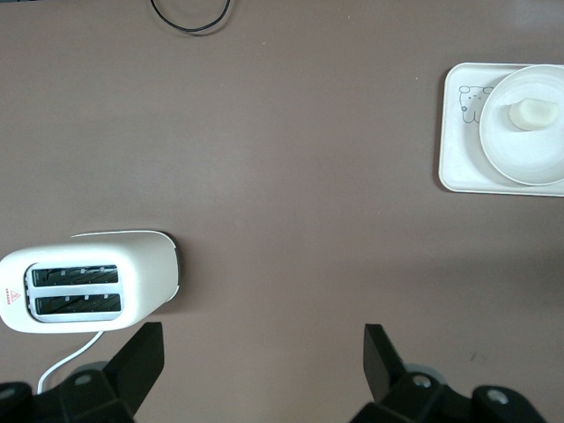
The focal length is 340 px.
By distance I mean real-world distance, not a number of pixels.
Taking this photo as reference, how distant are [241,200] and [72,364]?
0.462 metres

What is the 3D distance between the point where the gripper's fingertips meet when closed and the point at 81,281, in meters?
0.456

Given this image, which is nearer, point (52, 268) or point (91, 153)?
point (52, 268)

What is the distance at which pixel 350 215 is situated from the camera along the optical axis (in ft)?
2.017

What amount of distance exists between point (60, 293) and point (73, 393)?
0.489m

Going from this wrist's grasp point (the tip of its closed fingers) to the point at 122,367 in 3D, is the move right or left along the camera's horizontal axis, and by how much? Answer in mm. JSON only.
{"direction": "left", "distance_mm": 45}

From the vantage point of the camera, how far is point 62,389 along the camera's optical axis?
0.100 metres

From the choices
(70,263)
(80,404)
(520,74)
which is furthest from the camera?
(520,74)

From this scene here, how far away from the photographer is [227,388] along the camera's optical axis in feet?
2.119

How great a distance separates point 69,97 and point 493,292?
854 mm

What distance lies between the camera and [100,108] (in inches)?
24.62

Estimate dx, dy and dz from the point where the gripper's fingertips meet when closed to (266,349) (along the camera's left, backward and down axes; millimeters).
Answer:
(24, -473, 189)

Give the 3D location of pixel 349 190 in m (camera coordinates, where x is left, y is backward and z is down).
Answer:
(-0.116, -0.612, -0.044)

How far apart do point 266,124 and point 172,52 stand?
0.216 m

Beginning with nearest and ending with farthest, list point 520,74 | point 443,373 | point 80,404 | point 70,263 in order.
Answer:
point 80,404
point 70,263
point 520,74
point 443,373

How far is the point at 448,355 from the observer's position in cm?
62.0

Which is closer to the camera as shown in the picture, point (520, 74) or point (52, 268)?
point (52, 268)

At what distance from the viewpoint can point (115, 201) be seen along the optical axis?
634 millimetres

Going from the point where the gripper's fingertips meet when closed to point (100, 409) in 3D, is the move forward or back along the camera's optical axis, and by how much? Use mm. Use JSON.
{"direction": "back", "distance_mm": 80}

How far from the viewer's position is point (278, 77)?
0.607 metres

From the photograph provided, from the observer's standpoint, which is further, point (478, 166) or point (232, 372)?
point (232, 372)

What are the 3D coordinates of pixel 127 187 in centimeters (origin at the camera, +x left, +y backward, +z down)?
(29.2, -63.2, -5.2)

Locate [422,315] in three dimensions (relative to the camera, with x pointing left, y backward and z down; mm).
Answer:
(-251, -619, 183)

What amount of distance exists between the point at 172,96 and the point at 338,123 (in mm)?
305

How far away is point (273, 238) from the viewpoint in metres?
0.624

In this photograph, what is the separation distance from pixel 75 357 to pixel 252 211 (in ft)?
1.474

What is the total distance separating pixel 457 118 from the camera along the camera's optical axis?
59.3cm
